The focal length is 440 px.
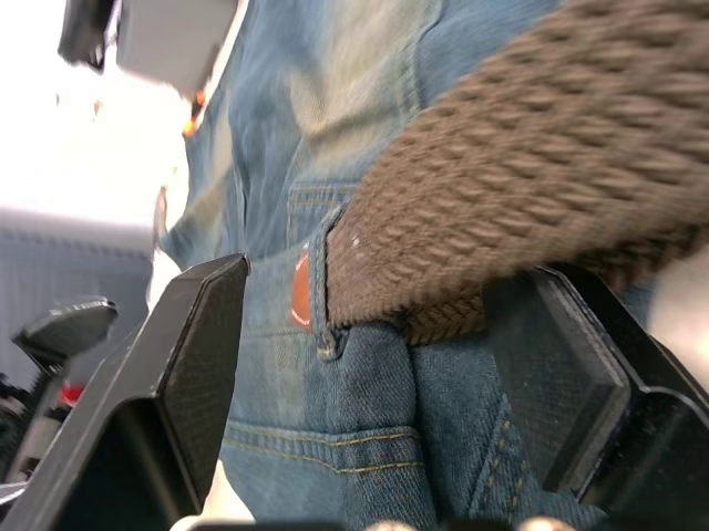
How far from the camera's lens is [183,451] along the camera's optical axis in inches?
2.51

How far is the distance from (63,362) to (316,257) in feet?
0.464

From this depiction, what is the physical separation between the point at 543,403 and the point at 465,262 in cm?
2.6

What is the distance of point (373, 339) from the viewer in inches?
4.78

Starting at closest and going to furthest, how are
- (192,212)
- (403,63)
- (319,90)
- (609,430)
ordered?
(609,430) < (403,63) < (319,90) < (192,212)

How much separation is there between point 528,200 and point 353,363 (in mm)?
72

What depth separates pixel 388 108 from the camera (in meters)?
0.157

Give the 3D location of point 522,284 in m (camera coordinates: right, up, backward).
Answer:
(0.028, -0.004, -0.073)

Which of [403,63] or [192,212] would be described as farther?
[192,212]

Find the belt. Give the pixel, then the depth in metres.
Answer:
(531, 188), 0.070 metres

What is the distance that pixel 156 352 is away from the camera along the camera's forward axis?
6.2 centimetres

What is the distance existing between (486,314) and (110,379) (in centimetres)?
6.7

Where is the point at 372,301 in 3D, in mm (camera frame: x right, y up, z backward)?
(5, -10, -114)

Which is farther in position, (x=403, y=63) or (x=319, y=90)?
(x=319, y=90)

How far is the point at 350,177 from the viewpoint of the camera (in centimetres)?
16.9

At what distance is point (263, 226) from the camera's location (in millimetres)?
249

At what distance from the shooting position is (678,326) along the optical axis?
7.9cm

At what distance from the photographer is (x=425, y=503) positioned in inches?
4.02
